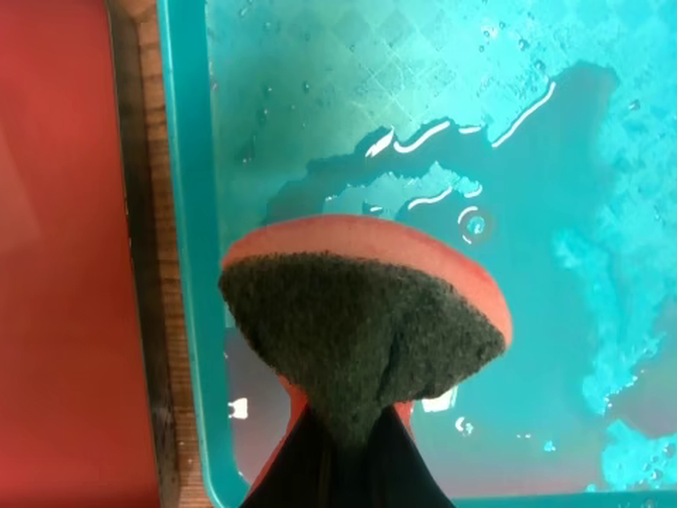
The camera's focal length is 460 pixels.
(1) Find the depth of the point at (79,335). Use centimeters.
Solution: about 21.4 centimeters
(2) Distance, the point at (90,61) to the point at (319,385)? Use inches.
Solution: about 6.7 inches
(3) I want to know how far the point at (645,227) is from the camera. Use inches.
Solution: about 8.2 inches
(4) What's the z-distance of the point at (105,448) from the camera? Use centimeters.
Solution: about 23.1 centimeters
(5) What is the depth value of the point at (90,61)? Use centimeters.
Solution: about 18.1 centimeters
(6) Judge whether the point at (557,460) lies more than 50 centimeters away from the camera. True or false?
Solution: false
